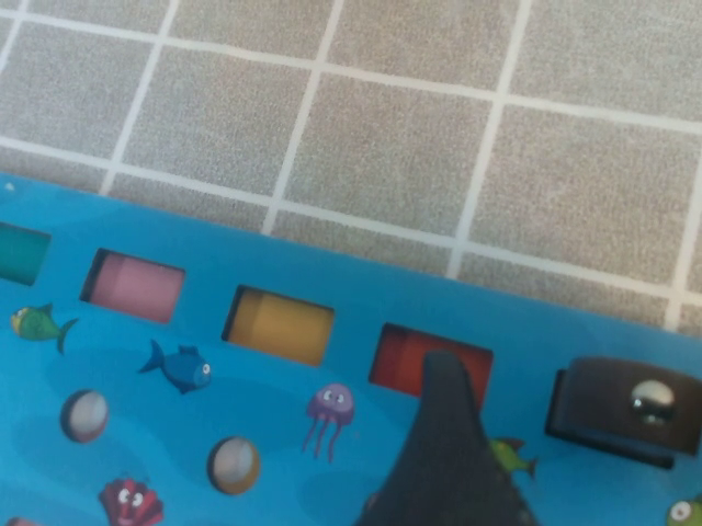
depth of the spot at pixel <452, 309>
6.0 inches
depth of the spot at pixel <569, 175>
6.3 inches
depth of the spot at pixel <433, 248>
6.4 inches
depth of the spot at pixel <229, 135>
7.2 inches
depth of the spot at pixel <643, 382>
4.3 inches
